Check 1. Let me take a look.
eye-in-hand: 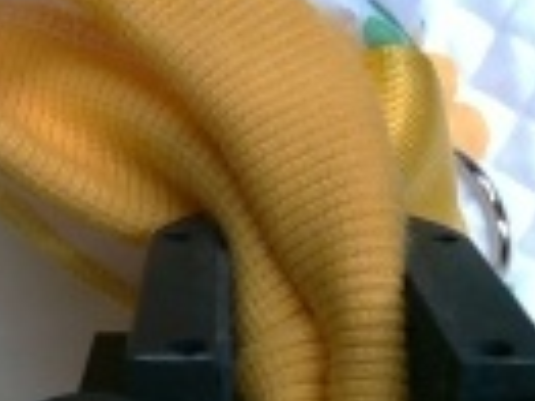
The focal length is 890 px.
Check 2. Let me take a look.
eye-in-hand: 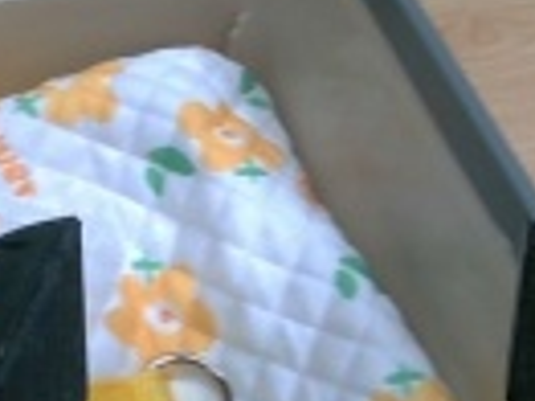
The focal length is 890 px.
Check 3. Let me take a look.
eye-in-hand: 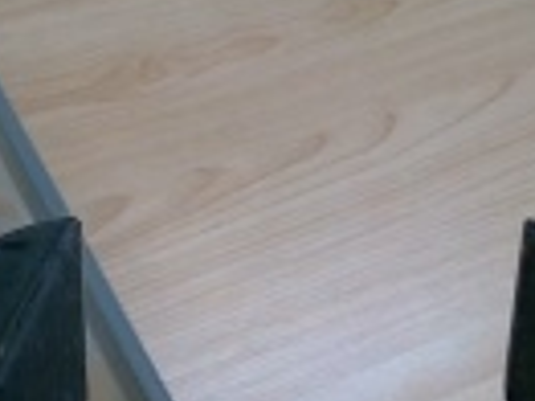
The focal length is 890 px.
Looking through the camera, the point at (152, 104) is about 13.5 inches away.
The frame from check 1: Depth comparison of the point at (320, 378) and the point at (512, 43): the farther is the point at (512, 43).
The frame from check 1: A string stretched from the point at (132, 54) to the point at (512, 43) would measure 3.3 inches.
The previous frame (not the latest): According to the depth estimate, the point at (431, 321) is 8.2 inches from the camera.
